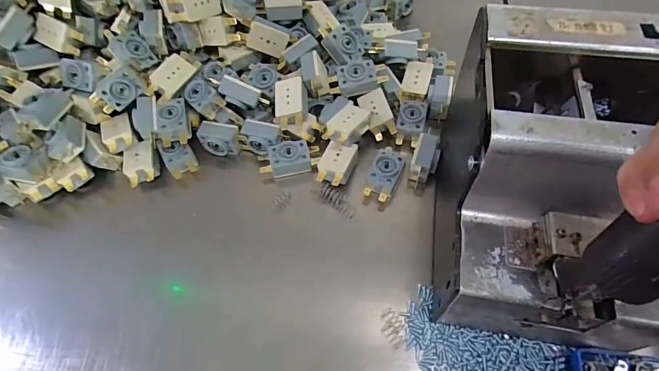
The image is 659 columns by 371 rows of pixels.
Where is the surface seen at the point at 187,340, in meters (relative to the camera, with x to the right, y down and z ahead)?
(-0.107, 0.116, 0.285)

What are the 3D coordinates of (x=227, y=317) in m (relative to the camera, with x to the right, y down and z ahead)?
(-0.080, 0.104, 0.296)

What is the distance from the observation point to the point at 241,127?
1.196ft

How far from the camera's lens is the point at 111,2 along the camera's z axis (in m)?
0.38

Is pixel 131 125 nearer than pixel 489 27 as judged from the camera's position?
No

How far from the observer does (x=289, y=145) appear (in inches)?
13.98

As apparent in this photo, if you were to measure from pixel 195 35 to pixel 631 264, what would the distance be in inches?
15.16

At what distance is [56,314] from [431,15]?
1.651 feet

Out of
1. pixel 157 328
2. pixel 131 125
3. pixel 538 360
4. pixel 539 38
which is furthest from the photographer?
pixel 131 125

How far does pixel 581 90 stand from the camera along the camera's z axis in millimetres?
224

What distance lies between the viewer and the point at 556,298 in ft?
0.69

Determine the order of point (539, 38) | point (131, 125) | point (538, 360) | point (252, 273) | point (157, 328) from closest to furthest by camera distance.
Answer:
point (539, 38) → point (538, 360) → point (157, 328) → point (252, 273) → point (131, 125)

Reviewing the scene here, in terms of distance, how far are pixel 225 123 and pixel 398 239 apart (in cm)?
20.1

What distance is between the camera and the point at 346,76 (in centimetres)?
36.7

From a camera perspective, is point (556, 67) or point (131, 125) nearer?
point (556, 67)

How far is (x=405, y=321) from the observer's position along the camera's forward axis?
282mm

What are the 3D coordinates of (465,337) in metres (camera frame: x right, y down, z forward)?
(0.097, 0.108, 0.270)

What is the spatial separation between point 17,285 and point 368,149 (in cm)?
32.8

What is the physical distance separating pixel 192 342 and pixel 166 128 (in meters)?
0.19

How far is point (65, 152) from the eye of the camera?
0.34m

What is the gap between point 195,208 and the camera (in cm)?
36.1

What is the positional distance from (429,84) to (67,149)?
1.129 ft

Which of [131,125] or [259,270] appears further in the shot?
[131,125]
